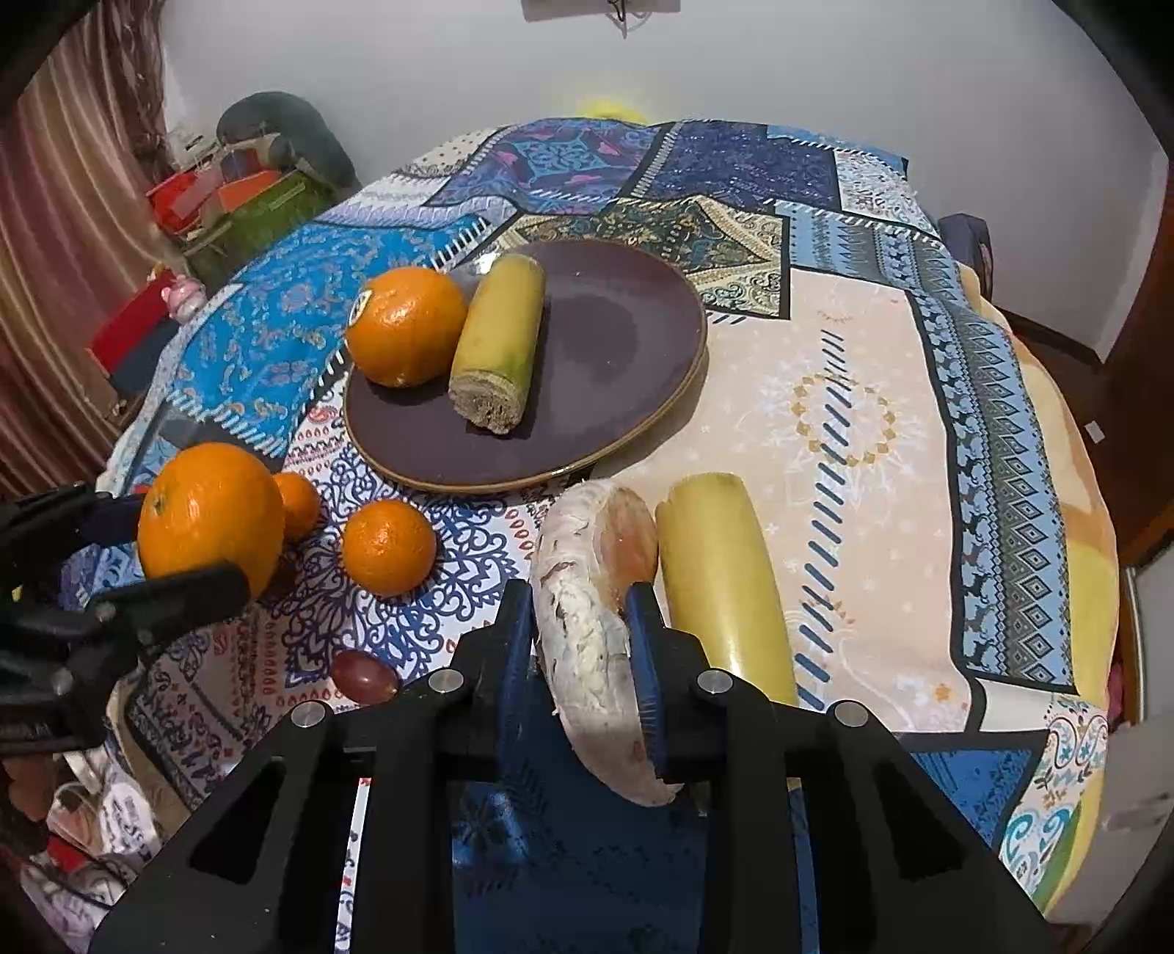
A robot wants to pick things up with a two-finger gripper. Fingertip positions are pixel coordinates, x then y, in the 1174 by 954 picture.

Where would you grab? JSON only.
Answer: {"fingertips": [[344, 608], [451, 506]]}

